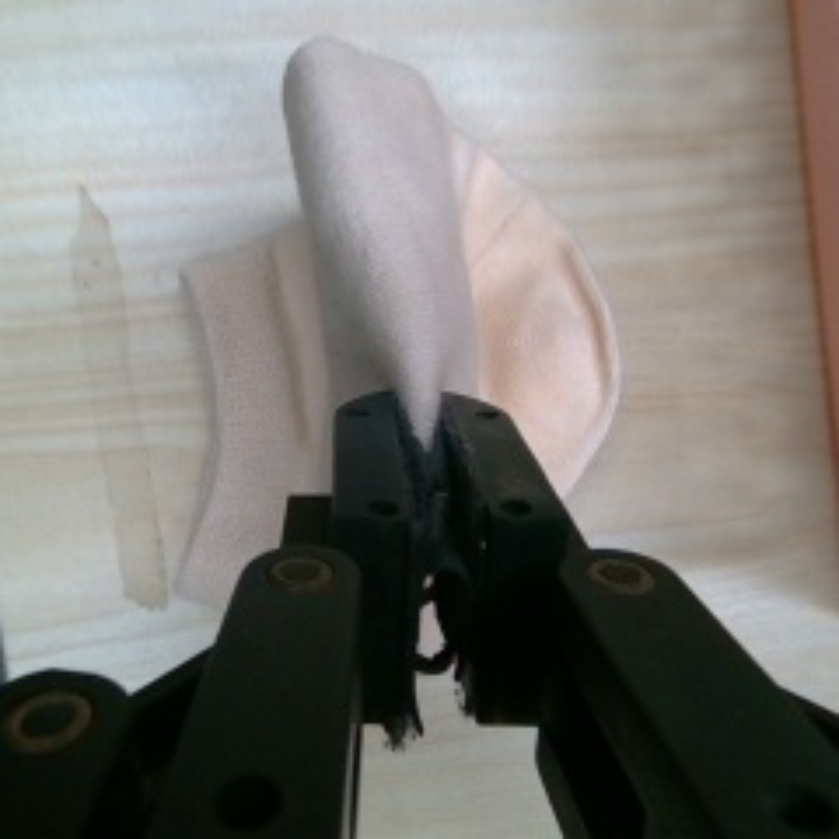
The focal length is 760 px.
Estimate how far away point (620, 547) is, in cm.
17.2
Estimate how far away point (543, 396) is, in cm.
16.4
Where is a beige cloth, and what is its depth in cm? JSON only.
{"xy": [466, 330], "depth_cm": 13.5}
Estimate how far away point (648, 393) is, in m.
0.17
